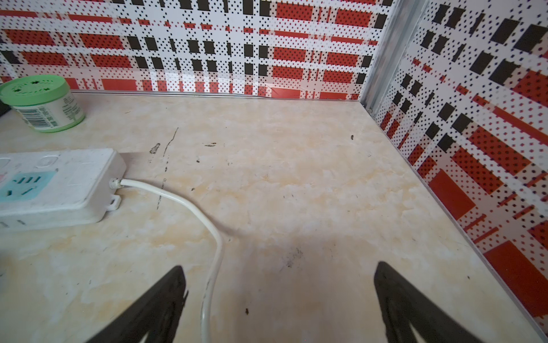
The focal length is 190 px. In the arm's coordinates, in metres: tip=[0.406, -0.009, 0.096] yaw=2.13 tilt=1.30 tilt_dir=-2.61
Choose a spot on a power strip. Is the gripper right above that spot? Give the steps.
Power strip: at (56, 192)
Where the gripper would land: (265, 320)
Offset right in the image ≈ -0.205 m
Offset up in the image ≈ 0.085 m
Image right, in the arm's axes = (cos(yaw), sin(yaw)) = (cos(2.13), sin(2.13)) = (-0.531, 0.848)
Image up, in the arm's axes = (-sin(yaw), cos(yaw)) = (-0.848, -0.531)
Move = offset right × image right + offset up × image up = -0.205 × (-0.531, 0.848) + 0.085 × (-0.848, -0.531) = (0.037, -0.219) m
Target = tip + move = (0.406, -0.009) + (0.037, -0.219) = (0.443, -0.228) m
Length of the move = √(0.037² + (-0.219)²) = 0.222 m
Lined up (within 0.02 m)? 0.222 ≥ 0.02, so no
